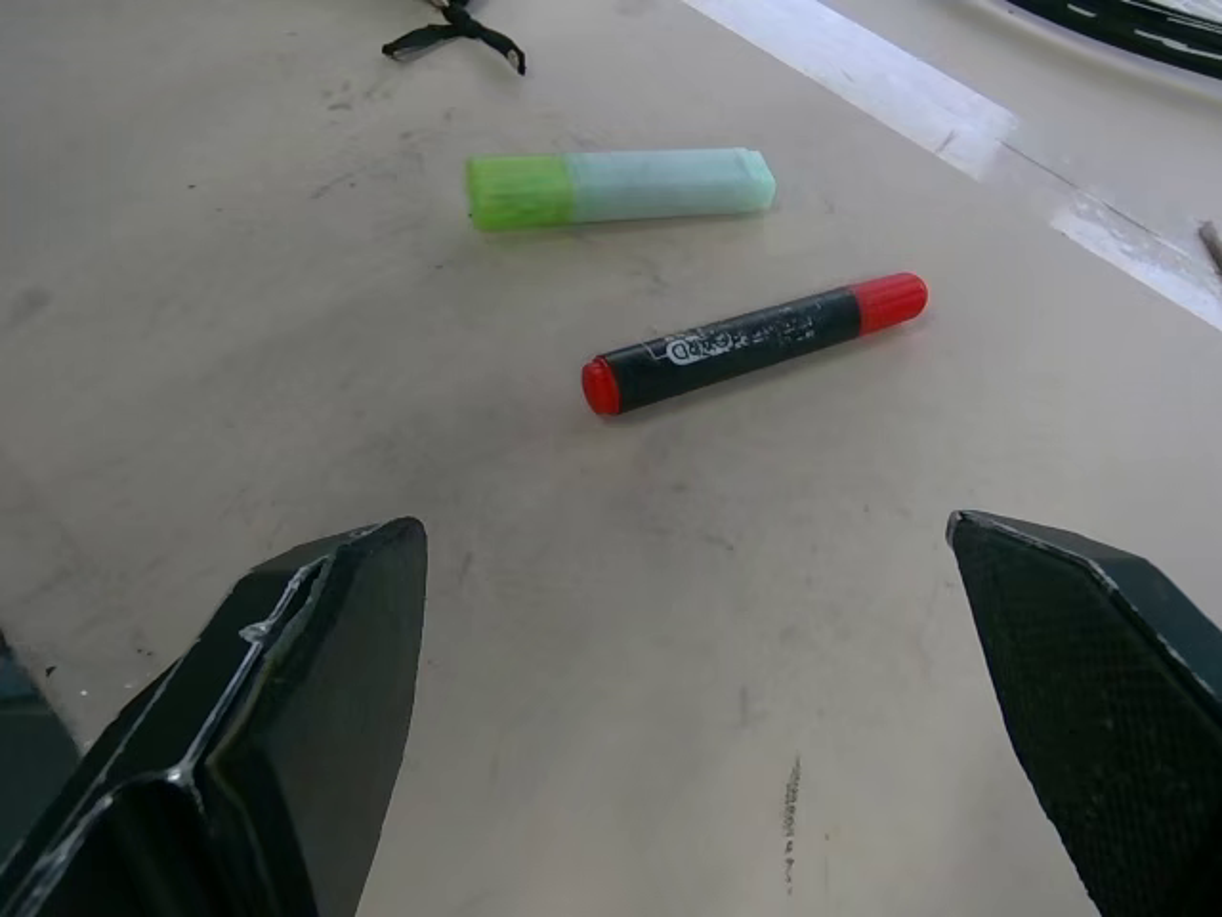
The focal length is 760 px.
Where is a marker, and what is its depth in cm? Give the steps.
Position in the image: (755, 342)
Endpoints: (748, 314), (763, 367)
Size in the image = √((763 − 748)² + (367 − 314)²) = 55 px
Physical size ≈ 1.5 cm
Distance from the camera = focal length × physical size / size in the image = 760 × 1.5 / 55 = 20.7 cm
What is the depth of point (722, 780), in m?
0.16
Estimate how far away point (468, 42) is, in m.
0.28
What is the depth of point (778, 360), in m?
0.21
